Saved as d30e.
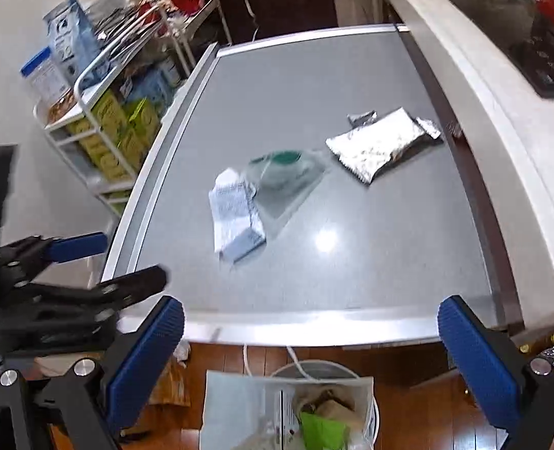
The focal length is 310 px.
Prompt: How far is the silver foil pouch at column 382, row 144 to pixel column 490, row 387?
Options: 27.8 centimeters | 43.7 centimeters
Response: 27.8 centimeters

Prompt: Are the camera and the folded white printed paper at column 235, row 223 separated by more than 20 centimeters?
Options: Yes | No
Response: Yes

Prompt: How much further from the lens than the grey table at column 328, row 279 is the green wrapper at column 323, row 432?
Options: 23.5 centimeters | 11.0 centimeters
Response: 23.5 centimeters

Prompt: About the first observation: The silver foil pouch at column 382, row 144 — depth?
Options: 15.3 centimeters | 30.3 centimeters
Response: 30.3 centimeters

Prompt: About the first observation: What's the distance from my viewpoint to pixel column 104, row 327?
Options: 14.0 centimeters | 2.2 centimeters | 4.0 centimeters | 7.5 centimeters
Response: 14.0 centimeters

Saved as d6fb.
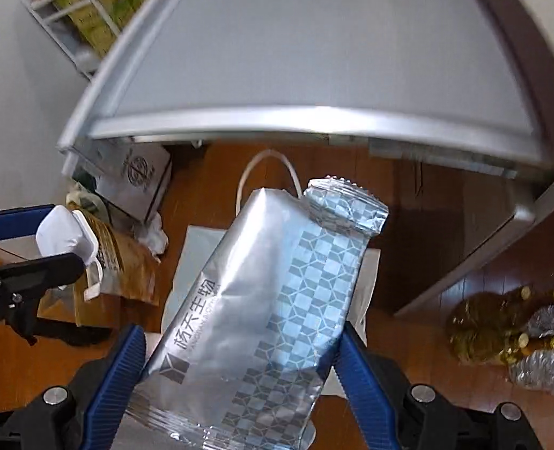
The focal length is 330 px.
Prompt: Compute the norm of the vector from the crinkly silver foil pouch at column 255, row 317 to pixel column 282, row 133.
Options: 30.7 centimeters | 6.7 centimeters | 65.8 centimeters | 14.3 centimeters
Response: 14.3 centimeters

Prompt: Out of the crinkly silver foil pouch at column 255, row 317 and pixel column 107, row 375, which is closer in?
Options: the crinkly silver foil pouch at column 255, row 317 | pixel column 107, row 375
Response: pixel column 107, row 375

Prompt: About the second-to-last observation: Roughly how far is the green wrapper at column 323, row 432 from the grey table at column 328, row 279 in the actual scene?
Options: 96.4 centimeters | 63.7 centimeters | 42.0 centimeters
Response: 42.0 centimeters

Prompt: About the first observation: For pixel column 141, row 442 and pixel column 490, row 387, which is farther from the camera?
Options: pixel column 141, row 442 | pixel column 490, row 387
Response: pixel column 141, row 442

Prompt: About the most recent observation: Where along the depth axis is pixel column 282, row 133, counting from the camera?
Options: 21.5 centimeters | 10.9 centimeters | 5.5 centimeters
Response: 21.5 centimeters

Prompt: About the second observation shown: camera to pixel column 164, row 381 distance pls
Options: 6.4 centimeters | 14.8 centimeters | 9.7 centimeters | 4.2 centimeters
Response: 9.7 centimeters

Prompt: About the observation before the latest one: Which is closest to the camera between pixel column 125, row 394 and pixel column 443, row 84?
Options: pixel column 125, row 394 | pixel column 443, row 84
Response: pixel column 125, row 394

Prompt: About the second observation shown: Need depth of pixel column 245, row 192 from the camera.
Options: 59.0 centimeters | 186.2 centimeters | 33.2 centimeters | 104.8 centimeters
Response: 104.8 centimeters

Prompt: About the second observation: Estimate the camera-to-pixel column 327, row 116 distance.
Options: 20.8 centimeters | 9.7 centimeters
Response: 20.8 centimeters

